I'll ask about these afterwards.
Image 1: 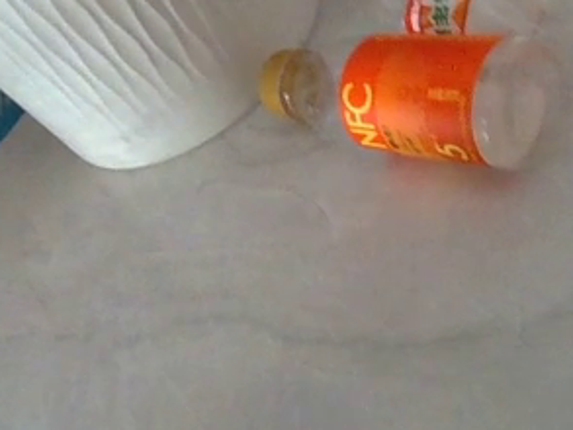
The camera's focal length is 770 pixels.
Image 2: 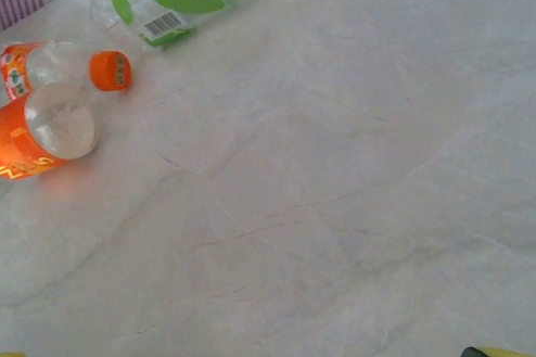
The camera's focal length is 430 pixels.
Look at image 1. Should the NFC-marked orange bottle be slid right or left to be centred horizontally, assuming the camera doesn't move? left
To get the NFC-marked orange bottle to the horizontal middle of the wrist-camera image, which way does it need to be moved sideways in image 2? right
